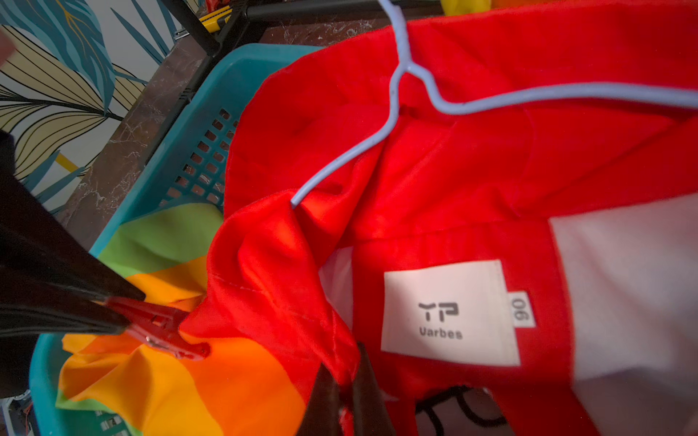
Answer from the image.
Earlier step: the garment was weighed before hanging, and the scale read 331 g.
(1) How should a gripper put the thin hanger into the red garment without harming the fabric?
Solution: Ease the hanger in gently, one arm at a time, without stretching or snagging the fabric.
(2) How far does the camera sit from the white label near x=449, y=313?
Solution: about 4.0 inches
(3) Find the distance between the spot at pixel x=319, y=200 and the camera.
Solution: about 4.3 inches
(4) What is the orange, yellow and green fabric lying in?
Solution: It is lying in a teal basket with small holes in its side.
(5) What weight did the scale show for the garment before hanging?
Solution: The scale showed 331 g.
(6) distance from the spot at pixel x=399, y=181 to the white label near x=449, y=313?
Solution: about 2.2 inches
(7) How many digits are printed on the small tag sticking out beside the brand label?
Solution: Two digits
